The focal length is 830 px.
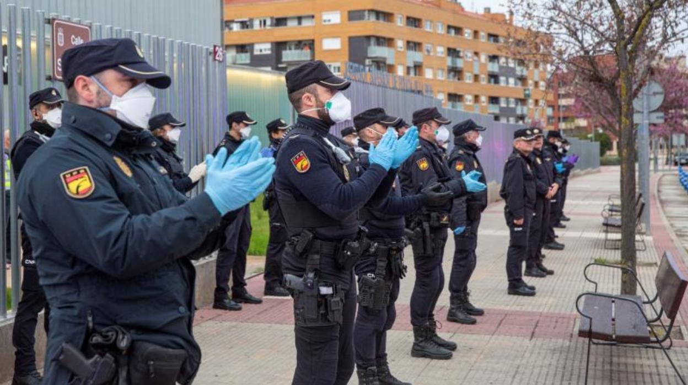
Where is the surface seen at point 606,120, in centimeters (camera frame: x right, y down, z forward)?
(1040, -285, 3309)

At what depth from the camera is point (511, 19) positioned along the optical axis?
18406 mm

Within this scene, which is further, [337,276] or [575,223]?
[575,223]

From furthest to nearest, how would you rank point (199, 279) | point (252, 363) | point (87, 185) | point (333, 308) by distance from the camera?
1. point (199, 279)
2. point (252, 363)
3. point (333, 308)
4. point (87, 185)

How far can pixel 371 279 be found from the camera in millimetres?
5727

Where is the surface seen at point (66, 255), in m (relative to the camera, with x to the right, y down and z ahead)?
(-0.93, 0.21, 2.80)

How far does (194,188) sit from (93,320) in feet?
21.9

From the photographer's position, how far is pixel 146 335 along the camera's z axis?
2883 mm

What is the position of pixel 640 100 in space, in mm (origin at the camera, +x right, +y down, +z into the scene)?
(5684, -1768, 15969)

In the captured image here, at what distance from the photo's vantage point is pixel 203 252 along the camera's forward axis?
323 cm

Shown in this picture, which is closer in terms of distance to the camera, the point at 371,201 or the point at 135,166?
the point at 135,166

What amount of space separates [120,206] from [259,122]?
81.5ft

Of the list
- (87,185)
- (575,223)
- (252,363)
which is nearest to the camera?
(87,185)

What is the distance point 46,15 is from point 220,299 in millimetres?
3656

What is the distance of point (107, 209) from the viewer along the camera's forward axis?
2.68 m

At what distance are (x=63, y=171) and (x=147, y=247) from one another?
14.8 inches

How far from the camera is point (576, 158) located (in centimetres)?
1944

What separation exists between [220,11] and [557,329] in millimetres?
12111

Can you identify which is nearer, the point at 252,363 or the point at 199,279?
the point at 252,363

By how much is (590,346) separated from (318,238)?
10.5 feet

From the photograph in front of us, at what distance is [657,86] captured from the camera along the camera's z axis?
15344 mm

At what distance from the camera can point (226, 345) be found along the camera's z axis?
300 inches

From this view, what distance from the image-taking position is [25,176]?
2777mm
